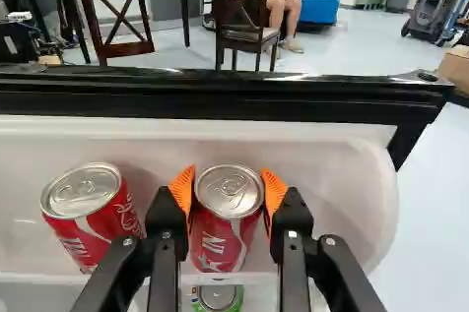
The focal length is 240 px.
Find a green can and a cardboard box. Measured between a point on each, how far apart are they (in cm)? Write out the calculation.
Green can: pixel (216, 303), depth ≈ 27.3 cm
Cardboard box: pixel (468, 67), depth ≈ 190.7 cm
Difference in the image plane ≈ 213.4 cm
Depth difference = 190.7 - 27.3 = 163.4 cm
Total distance = sqrt(difference in the image plane^2 + depth difference^2) = sqrt(213.4^2 + 163.4^2) = 268.8 cm
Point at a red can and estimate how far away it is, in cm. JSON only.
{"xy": [87, 202], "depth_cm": 16.4}
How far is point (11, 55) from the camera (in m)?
1.142
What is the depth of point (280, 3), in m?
2.525
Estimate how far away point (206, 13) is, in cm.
396.7
